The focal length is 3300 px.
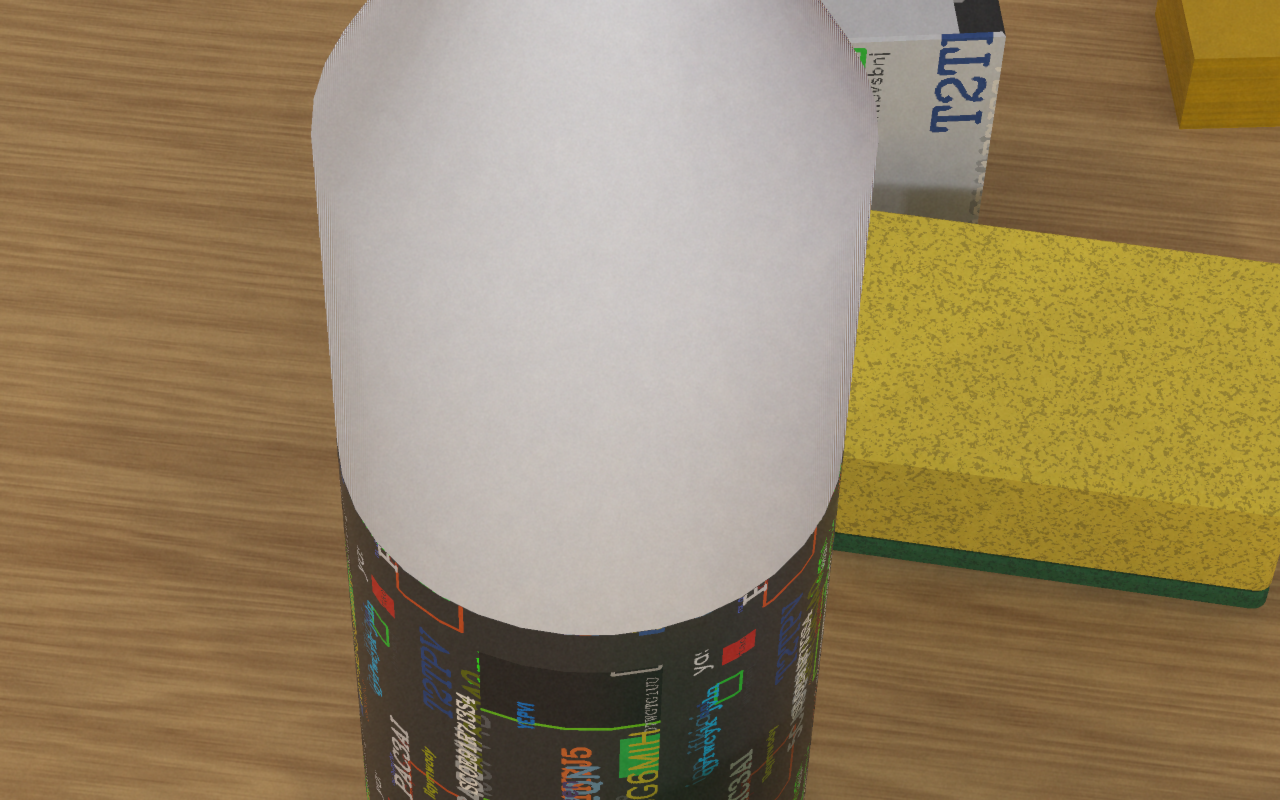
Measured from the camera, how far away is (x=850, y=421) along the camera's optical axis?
72.3 centimetres

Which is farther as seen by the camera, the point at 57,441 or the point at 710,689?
the point at 57,441

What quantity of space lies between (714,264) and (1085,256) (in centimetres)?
28.5

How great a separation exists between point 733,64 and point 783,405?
0.212 ft

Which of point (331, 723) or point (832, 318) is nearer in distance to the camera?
point (832, 318)

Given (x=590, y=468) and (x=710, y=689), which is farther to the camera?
(x=710, y=689)

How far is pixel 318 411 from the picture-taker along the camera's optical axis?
2.526 feet

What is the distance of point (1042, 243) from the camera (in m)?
0.76

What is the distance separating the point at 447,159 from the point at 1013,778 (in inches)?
11.05

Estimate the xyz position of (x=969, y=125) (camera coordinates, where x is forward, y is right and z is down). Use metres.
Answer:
(0.768, 0.077, -0.064)

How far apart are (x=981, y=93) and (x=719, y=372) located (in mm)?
278

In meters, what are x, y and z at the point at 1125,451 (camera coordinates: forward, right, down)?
(0.719, 0.106, 0.011)

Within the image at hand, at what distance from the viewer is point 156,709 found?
71.8 centimetres

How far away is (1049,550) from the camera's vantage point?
2.409 feet

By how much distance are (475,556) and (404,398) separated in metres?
0.03

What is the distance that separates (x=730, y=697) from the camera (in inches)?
22.59

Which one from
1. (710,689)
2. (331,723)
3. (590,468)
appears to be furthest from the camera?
(331,723)

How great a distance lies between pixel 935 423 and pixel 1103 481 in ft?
0.13

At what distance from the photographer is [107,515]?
2.461ft

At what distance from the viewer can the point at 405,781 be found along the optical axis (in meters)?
0.61

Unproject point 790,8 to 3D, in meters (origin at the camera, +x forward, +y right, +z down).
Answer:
(0.488, 0.022, -0.058)

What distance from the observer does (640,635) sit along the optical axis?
54.7cm

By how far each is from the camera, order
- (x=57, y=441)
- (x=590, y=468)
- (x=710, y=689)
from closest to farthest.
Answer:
(x=590, y=468)
(x=710, y=689)
(x=57, y=441)
